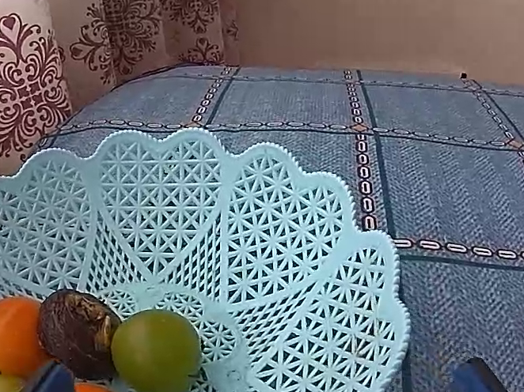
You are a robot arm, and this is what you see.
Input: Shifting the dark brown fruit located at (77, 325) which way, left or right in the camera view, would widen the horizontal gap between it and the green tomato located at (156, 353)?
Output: Left
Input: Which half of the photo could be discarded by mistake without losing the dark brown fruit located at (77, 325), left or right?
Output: Right
